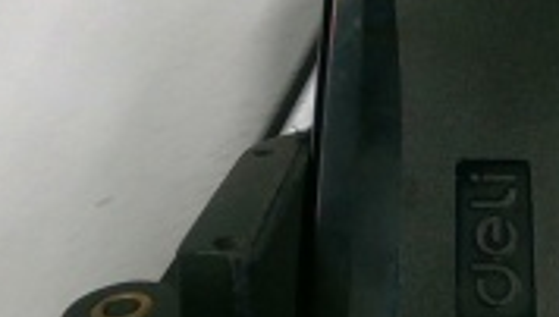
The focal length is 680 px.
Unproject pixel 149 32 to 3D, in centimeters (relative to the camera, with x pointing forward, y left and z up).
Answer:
(15.0, 2.6, 2.6)

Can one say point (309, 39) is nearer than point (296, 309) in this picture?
No

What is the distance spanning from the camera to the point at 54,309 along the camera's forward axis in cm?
13.7

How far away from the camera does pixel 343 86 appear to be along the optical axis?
8.6 centimetres

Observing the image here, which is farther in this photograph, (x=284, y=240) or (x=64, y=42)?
(x=64, y=42)

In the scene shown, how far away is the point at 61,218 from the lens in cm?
14.2

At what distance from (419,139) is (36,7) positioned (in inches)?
4.18

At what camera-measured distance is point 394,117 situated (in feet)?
0.274

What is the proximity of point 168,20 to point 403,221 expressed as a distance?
0.088 metres

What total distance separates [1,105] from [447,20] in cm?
10.2

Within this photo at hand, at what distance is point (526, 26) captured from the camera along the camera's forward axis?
0.273 ft

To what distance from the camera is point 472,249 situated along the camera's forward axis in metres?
0.077

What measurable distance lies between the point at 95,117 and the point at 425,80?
3.28 inches

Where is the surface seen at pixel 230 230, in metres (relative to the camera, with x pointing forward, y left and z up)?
(0.074, 0.005, -0.007)

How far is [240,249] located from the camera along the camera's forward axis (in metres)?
0.070

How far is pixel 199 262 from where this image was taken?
7.0 centimetres

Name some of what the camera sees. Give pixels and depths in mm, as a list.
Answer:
- deli whiteboard eraser [488,205]: 78 mm

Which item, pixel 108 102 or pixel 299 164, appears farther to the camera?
pixel 108 102
